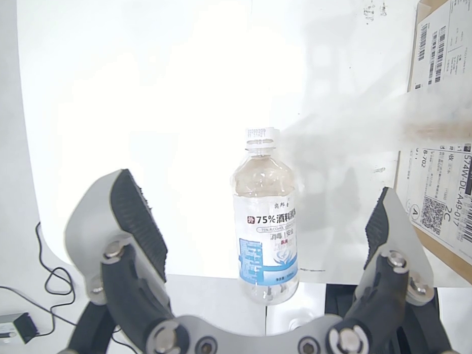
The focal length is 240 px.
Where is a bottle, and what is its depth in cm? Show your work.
Location: (263, 183)
Opposite edges: (261, 128), (270, 304)
Apparent size = sqrt((270 - 261)^2 + (304 - 128)^2) = 176 px
True size: about 17.0 cm
Depth = focal length * true size / apparent size = 240 * 17.0 / 176 = 23.2 cm
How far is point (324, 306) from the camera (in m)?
0.608
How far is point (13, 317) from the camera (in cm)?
104.8
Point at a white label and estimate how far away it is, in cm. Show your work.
Location: (265, 222)
Opposite edges: (264, 197), (267, 285)
Apparent size = sqrt((267 - 264)^2 + (285 - 197)^2) = 88 px
True size: about 8.3 cm
Depth = focal length * true size / apparent size = 240 * 8.3 / 88 = 22.6 cm
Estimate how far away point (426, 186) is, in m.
0.217
